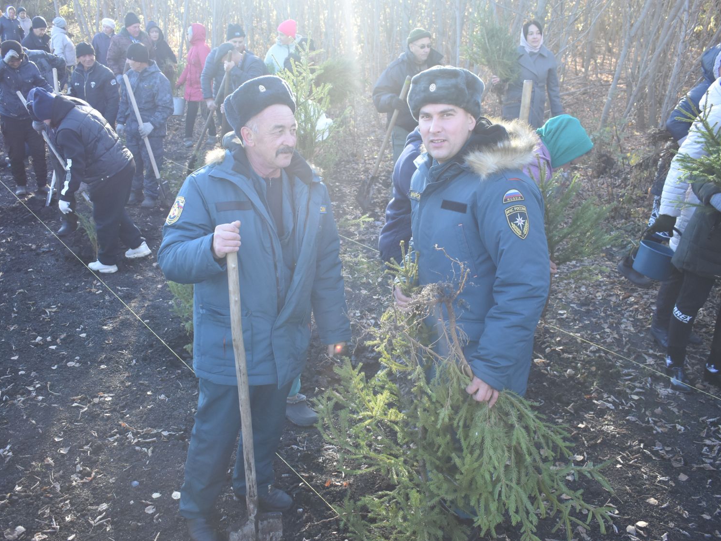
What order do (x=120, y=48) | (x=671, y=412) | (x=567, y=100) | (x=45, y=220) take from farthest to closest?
1. (x=567, y=100)
2. (x=120, y=48)
3. (x=45, y=220)
4. (x=671, y=412)

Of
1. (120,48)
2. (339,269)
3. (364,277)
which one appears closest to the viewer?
(339,269)

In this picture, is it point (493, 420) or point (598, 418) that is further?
point (598, 418)

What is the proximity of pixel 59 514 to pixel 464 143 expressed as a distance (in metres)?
2.90

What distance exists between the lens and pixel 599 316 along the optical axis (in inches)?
201

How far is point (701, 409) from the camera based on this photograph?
3.90 metres

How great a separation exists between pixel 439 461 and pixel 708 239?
2538 millimetres

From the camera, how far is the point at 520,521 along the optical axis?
3.04 metres

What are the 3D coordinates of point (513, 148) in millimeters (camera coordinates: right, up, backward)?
(606, 482, -2231)

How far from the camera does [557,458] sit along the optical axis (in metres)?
3.41

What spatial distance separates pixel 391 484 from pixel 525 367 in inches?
49.6

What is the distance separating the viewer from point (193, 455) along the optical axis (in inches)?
101

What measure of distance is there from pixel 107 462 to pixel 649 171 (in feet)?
22.5

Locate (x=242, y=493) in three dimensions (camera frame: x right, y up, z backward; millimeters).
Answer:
(-643, -1211, -2937)

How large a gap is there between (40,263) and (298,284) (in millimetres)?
4842

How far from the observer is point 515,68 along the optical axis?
687 cm

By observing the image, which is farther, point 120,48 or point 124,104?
point 120,48

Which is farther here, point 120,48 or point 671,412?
point 120,48

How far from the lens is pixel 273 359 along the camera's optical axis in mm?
2479

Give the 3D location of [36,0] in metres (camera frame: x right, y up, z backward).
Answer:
(-15.23, 12.67, -25.55)

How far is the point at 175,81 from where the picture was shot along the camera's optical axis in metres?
13.6

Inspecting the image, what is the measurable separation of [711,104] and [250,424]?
391 centimetres

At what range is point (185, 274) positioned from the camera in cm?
225
